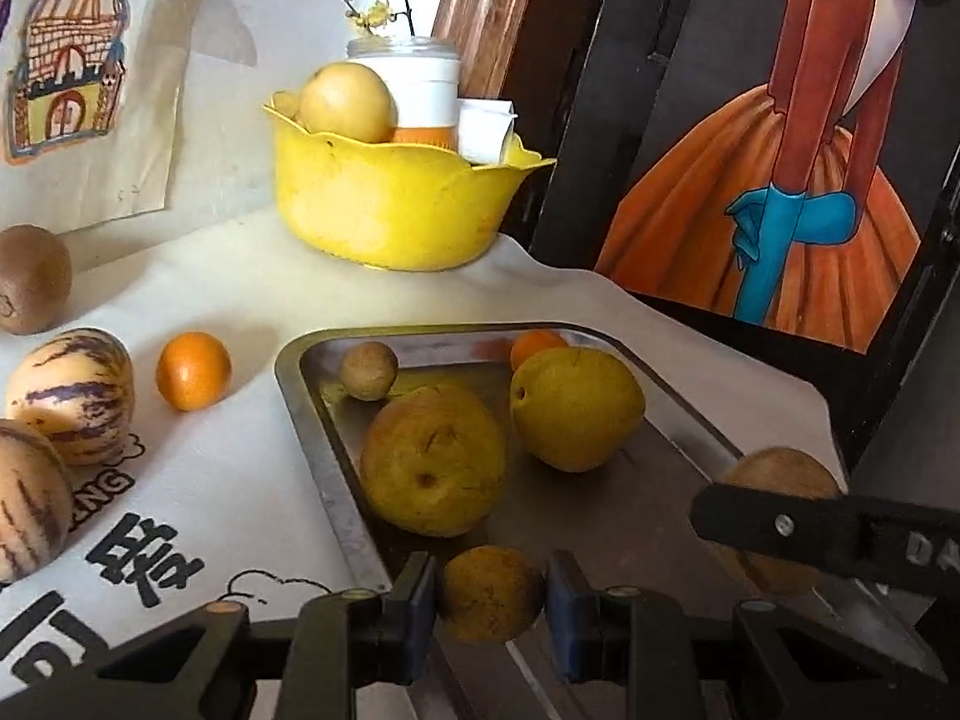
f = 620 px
For the small brown fruit at (x=368, y=370), the width is 2.6cm.
Of the pair the small orange and the yellow bowl, the one farther out is the yellow bowl.
From where the picture was taken, the kiwi is about 22.6cm away.
Of the pair the painted girl and the small dull yellow-brown fruit at (x=491, y=595), the one farther out is the painted girl.
